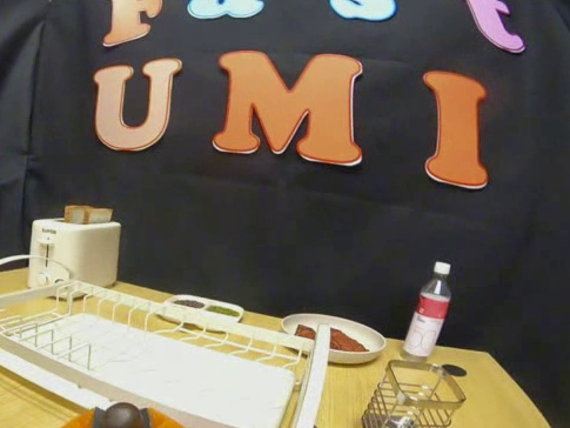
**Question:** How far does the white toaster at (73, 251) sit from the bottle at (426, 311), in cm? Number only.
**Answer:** 61.8

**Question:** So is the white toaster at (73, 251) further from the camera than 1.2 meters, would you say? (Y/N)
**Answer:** N

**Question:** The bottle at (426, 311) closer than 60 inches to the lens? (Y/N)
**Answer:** Y

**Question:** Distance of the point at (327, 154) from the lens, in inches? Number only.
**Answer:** 33.4

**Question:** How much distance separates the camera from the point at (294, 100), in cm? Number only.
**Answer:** 86.6

